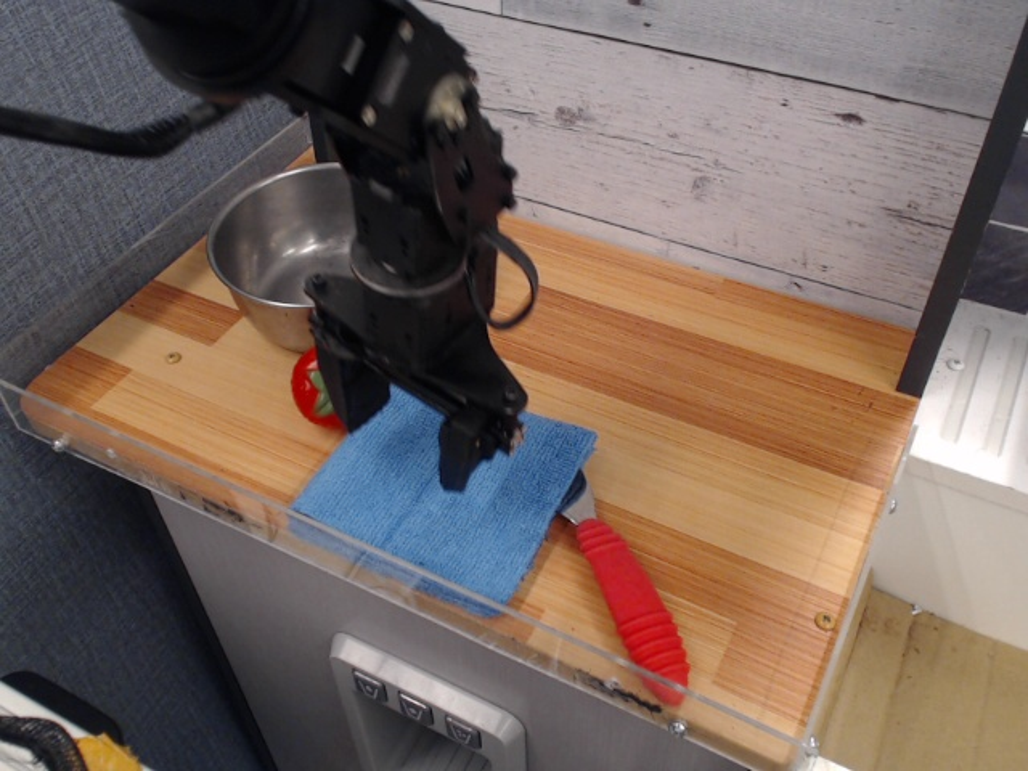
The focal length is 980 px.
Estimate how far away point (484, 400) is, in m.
0.350
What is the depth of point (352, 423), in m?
0.416
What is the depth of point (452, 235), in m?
0.310
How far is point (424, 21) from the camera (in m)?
0.248
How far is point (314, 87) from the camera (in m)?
0.230
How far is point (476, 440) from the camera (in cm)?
36.4
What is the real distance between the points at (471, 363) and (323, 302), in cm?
6.4
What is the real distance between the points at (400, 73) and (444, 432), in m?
0.154
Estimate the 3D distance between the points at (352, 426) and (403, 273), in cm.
11.3
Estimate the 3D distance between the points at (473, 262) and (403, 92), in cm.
10.0
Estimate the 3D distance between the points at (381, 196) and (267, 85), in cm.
9.8
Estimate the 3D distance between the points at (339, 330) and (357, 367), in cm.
1.9
